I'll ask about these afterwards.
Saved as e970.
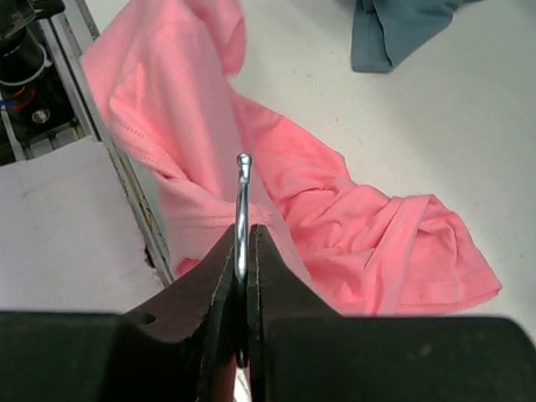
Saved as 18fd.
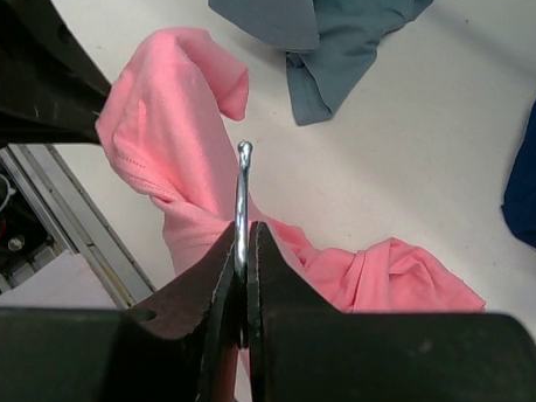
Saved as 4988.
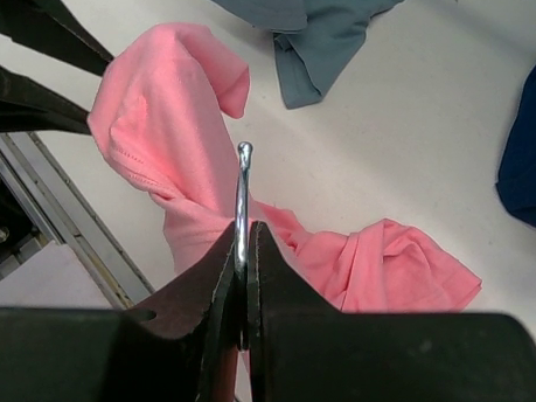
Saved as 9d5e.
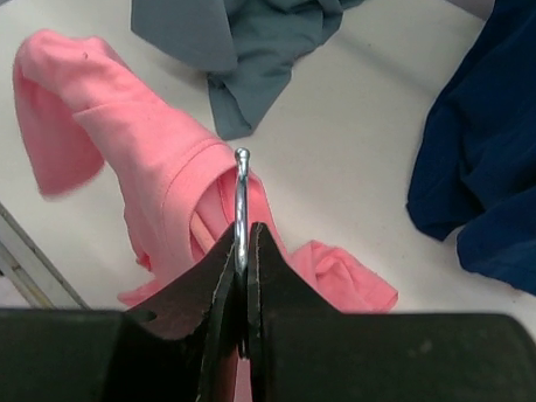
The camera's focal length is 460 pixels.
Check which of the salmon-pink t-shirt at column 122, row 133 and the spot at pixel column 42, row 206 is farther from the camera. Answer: The spot at pixel column 42, row 206
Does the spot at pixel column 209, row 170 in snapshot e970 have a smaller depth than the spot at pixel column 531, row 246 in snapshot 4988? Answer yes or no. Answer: Yes
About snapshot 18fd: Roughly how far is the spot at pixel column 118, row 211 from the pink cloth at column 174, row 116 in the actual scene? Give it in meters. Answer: 0.37 meters
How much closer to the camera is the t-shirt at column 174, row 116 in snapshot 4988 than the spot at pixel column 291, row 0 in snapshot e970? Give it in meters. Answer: 0.37 meters
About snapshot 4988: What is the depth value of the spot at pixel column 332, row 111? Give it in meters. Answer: 0.55 meters
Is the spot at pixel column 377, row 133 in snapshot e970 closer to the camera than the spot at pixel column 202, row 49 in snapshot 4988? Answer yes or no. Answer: No
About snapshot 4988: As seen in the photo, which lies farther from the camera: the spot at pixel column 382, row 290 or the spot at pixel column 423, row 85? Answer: The spot at pixel column 423, row 85
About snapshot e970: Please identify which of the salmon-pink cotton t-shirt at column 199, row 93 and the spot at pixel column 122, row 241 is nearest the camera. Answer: The salmon-pink cotton t-shirt at column 199, row 93
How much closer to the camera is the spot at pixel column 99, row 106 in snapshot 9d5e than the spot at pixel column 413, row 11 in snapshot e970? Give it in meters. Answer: 0.33 meters
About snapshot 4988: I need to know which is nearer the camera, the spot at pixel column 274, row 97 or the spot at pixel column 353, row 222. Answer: The spot at pixel column 353, row 222
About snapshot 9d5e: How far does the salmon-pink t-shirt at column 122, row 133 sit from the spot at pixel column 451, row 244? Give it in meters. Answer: 0.43 meters
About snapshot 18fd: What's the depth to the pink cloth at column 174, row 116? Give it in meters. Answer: 0.22 meters
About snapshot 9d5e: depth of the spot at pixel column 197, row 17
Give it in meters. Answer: 0.50 meters
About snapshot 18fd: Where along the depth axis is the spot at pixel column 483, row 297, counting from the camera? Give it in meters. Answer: 0.46 meters
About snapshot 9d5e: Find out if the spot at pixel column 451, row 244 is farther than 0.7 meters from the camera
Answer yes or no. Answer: No
